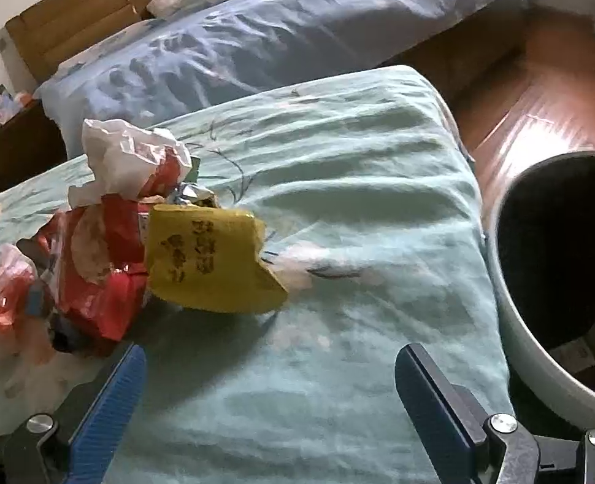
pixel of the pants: not in view
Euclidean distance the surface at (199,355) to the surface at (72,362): 0.094 m
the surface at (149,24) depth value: 1.919 m
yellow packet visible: yes
